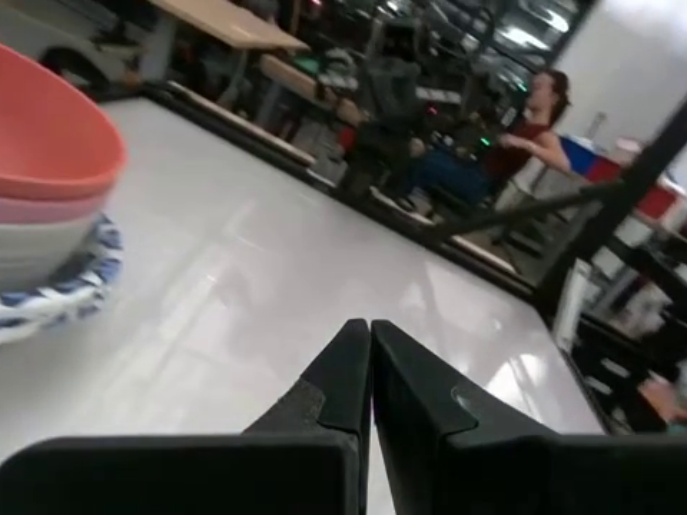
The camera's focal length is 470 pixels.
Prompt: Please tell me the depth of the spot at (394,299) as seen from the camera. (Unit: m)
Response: about 0.568 metres

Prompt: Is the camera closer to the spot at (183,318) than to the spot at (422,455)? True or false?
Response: false

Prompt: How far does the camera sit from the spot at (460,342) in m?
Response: about 0.560 metres

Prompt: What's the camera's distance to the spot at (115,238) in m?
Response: about 0.286 metres

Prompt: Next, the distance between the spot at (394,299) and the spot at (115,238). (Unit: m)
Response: about 0.355 metres

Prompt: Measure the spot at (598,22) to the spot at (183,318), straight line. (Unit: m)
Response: about 4.572 metres

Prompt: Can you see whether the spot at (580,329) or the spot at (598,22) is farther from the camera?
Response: the spot at (598,22)

